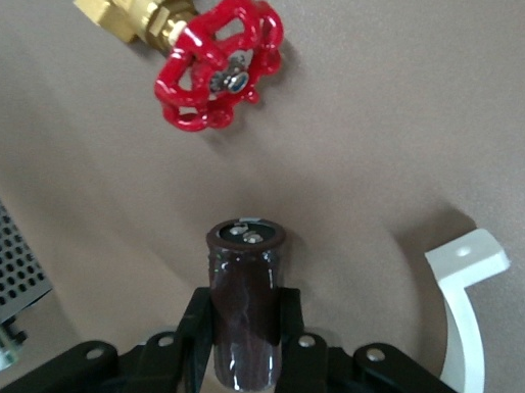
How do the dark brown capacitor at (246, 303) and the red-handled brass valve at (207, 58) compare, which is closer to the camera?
The red-handled brass valve is closest.
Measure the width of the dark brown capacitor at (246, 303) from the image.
About 24 millimeters across.
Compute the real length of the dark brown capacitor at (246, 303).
Roughly 66 millimeters.
